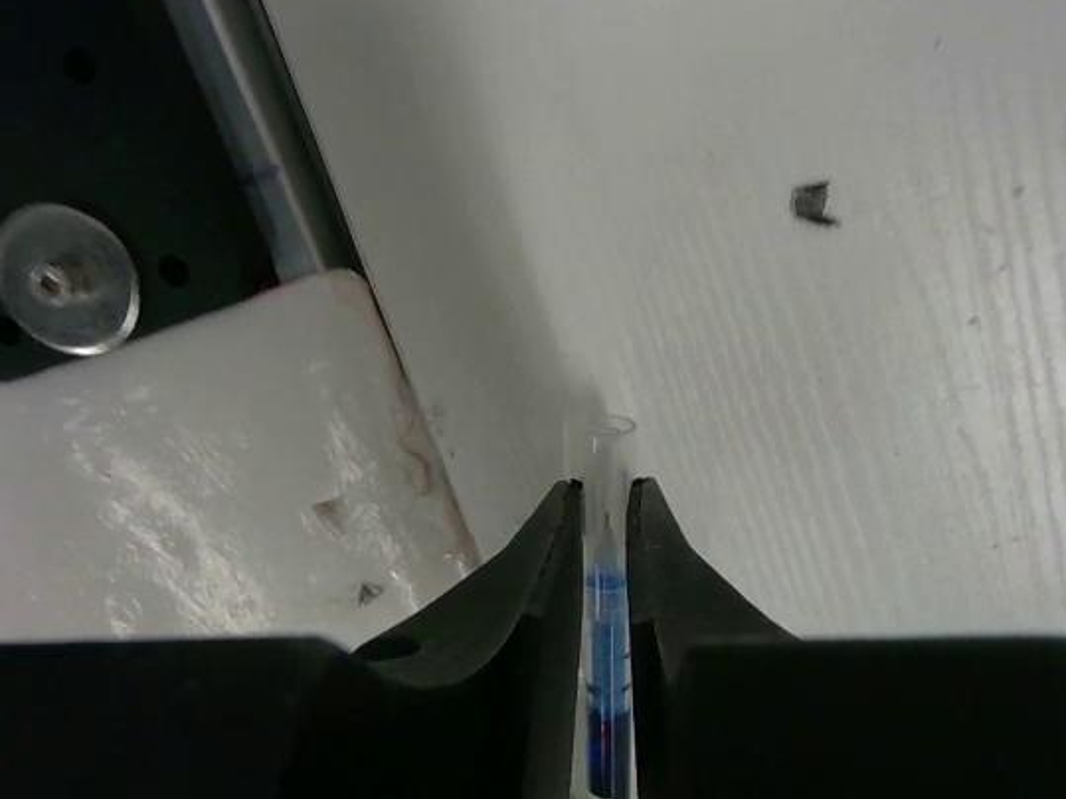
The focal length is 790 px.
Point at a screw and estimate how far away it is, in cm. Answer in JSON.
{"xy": [70, 281], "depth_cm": 15.6}
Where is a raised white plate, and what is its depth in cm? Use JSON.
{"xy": [218, 469], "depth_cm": 17.0}
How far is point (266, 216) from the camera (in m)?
0.154
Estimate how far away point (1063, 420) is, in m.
0.154
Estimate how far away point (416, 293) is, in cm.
15.7
